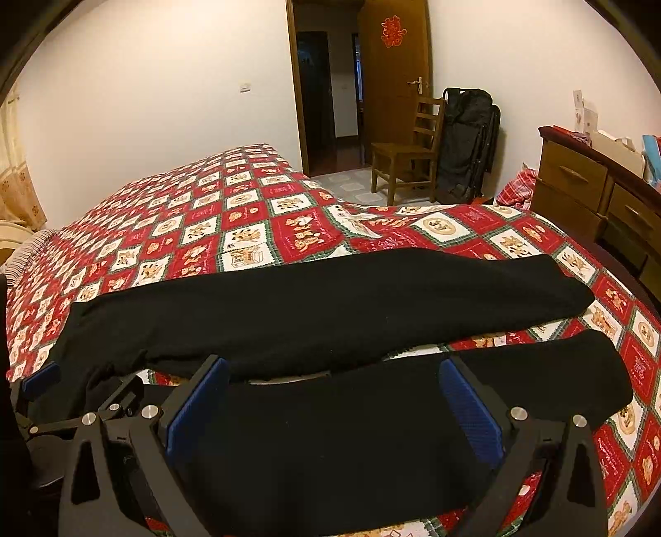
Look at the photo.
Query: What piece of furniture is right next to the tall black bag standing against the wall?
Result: a wooden chair
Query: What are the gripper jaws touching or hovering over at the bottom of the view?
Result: black pants
Query: How far is the open doorway located at x=326, y=95 to the black bag located at x=467, y=145? No need to be exact.
Result: 281 cm
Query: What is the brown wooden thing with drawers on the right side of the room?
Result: a dresser
Query: Do you think the black bag located at x=467, y=145 or point x=354, y=126 is closer to the camera?
Result: The black bag located at x=467, y=145
Query: Determine whether the open doorway located at x=326, y=95 is positioned farther from the camera than point x=150, y=169. Return a boolean.
Result: True
